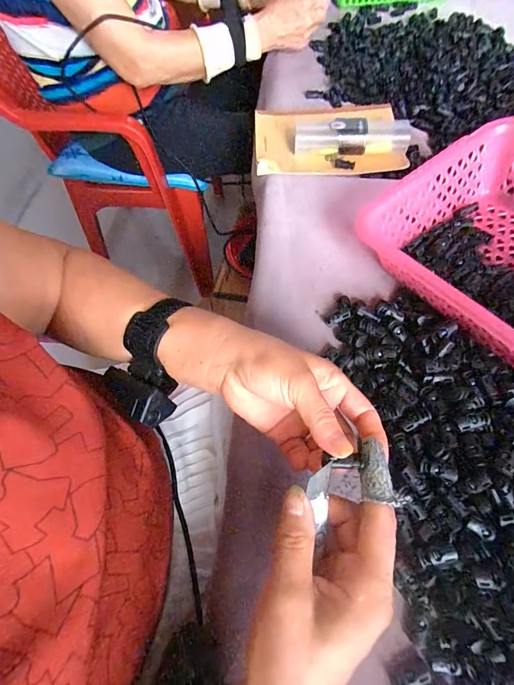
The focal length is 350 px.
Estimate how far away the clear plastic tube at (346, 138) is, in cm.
48.6
